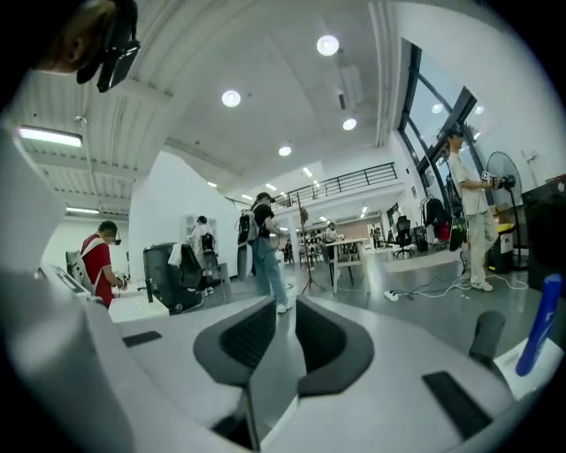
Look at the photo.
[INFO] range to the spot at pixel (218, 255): 3.65 m
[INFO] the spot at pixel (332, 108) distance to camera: 3.82 m
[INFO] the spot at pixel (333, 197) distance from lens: 5.68 m
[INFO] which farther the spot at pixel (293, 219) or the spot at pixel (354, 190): the spot at pixel (293, 219)
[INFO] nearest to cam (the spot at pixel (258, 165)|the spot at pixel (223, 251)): the spot at pixel (223, 251)
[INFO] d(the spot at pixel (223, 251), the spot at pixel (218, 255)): 0.20 m
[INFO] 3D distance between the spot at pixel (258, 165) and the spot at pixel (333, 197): 4.77 m
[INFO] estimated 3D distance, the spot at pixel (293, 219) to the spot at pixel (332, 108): 5.13 m
